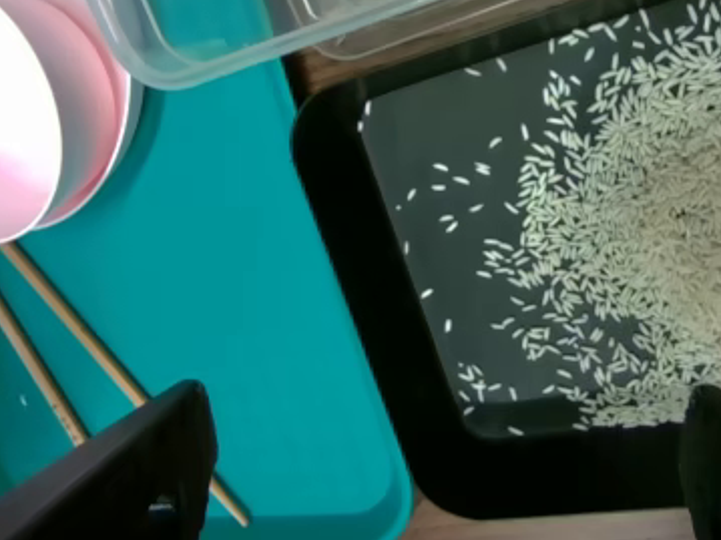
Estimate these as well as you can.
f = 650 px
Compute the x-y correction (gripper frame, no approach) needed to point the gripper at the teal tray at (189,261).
It's 5.1 inches to the left and 4.0 inches down in the gripper's frame.
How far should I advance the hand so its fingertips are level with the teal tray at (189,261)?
About 8.2 inches, forward only.
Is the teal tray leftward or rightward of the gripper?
I'm going with left.
